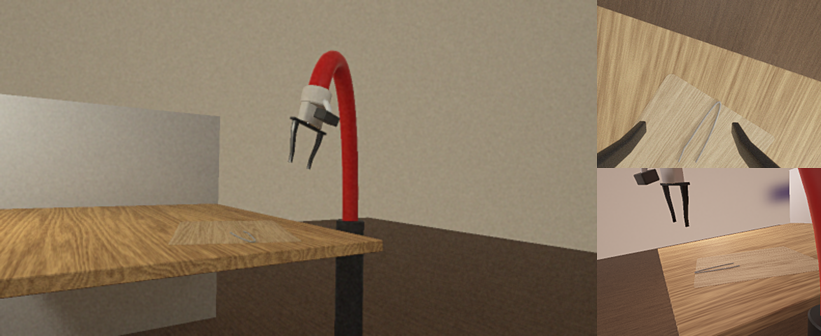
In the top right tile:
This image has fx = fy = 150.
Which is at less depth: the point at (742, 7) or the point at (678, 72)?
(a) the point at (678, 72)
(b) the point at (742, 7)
a
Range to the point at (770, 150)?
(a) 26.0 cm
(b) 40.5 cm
b
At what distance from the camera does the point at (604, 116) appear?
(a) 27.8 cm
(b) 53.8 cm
a
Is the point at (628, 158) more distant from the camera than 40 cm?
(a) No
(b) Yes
a
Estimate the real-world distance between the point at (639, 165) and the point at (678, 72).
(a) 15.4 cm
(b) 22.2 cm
b
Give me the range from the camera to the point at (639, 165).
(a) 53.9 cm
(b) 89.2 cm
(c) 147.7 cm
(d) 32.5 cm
d
